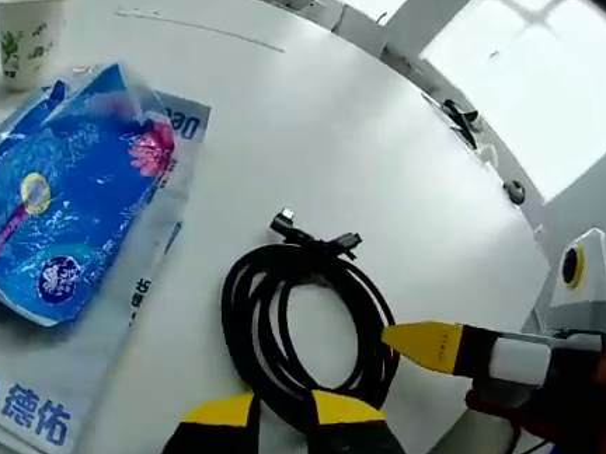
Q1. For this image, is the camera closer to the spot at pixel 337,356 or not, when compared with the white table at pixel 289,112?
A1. Yes.

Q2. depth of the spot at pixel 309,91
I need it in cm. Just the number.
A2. 38.2

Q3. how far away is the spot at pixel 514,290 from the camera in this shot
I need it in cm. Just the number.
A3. 44.5

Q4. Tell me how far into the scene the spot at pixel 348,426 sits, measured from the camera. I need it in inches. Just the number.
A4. 2.9

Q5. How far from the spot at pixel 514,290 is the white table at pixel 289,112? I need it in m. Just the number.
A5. 0.492

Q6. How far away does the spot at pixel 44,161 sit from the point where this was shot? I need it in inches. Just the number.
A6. 3.8

